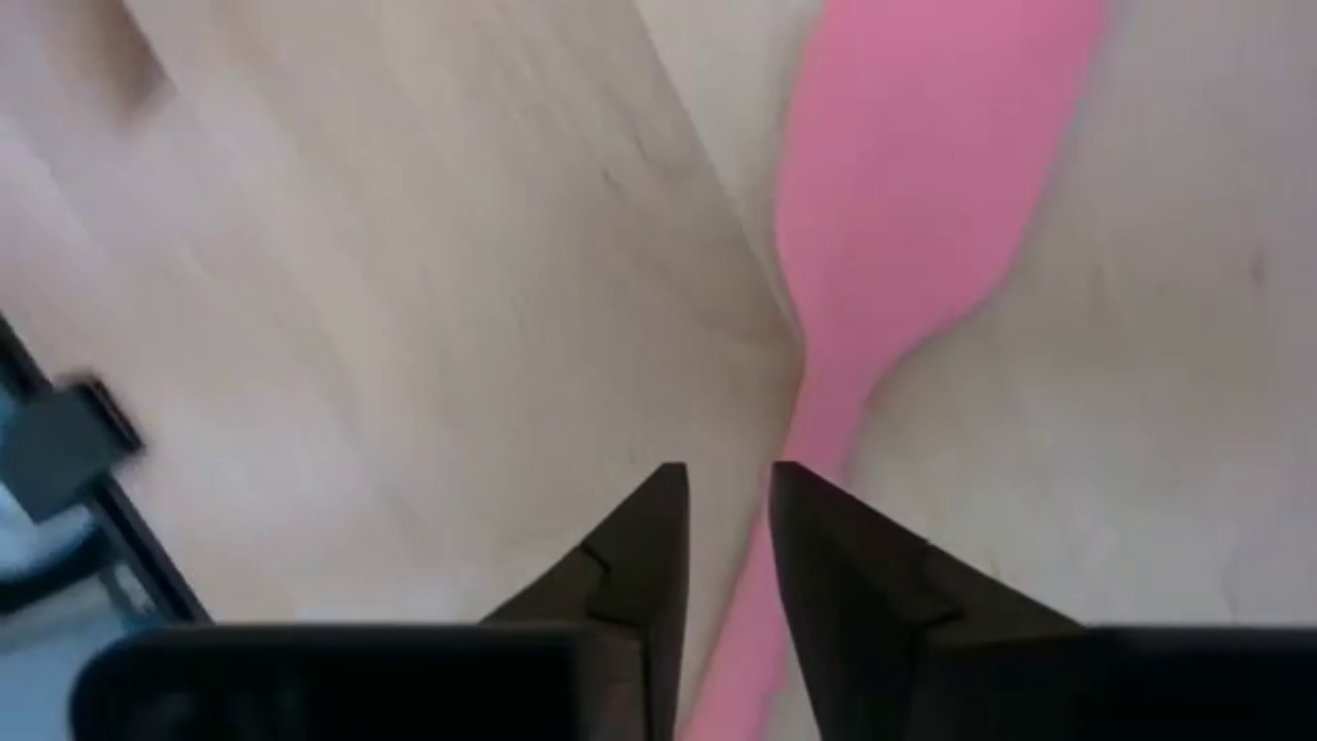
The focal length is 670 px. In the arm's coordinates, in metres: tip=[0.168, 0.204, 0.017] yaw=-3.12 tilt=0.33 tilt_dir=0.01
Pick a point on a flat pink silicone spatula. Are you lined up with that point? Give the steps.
Flat pink silicone spatula: at (904, 227)
Spot straight below the gripper: (752, 435)
Gap right in the picture ≈ 0.023 m
Gap up in the picture ≈ 0.041 m
Picture right, in the arm's axes = (cos(yaw), sin(yaw)) = (cos(-3.12), sin(-3.12)) = (-1.000, -0.022)
Picture up, in the arm's axes = (-sin(yaw), cos(yaw)) = (0.022, -1.000)
Move = gap right * picture right + gap up * picture up = 0.023 * (-1.000, -0.022) + 0.041 * (0.022, -1.000) = (-0.022, -0.042) m
Goal = tip + move = (0.168, 0.204) + (-0.022, -0.042) = (0.146, 0.162) m
Length of the move = sqrt((-0.022)^2 + (-0.042)^2) = 0.047 m
Lined up (within 0.02 m)? 0.047 >= 0.02, so no
